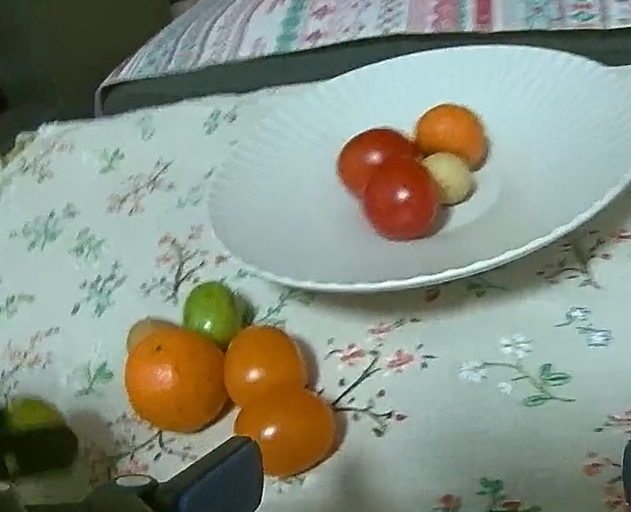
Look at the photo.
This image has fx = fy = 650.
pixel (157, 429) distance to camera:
0.26 m
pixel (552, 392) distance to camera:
0.21 m
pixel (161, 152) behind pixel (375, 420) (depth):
0.23 m
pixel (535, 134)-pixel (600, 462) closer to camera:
Pixel (600, 462)
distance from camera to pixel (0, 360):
0.34 m
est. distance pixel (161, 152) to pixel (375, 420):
0.30 m
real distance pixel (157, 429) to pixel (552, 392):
0.16 m
